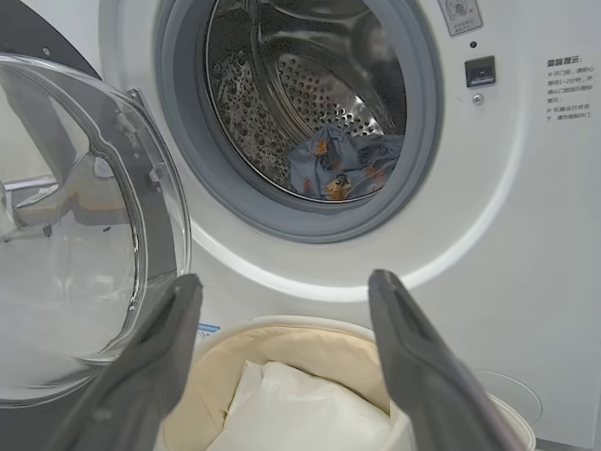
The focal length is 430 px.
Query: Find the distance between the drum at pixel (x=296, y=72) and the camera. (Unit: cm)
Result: 82.3
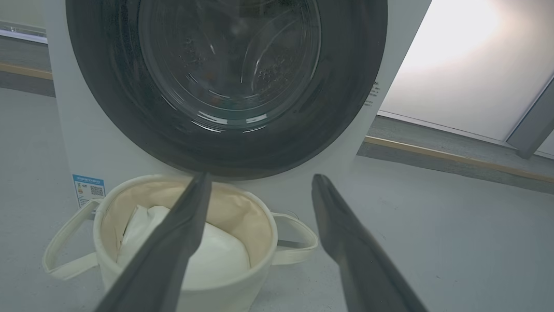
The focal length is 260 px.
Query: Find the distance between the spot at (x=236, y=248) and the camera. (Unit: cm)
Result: 55.9
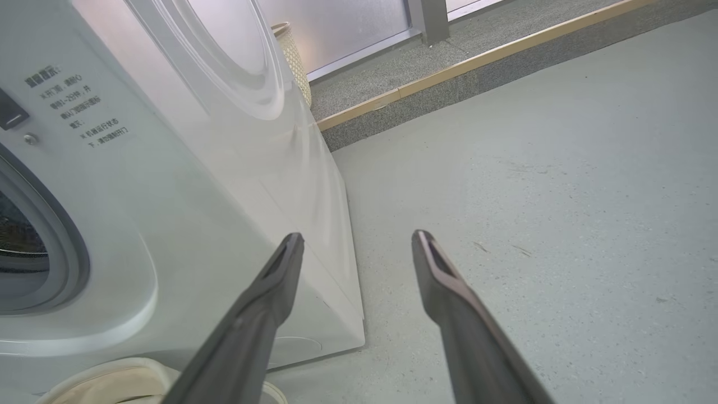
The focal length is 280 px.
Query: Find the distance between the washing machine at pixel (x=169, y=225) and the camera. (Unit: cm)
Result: 22.3
